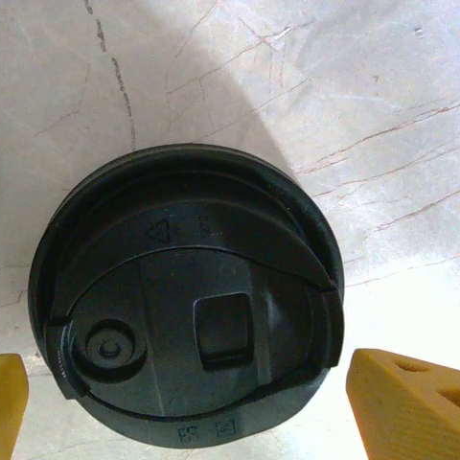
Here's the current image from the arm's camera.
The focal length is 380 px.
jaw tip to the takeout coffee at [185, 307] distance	1.7 centimeters
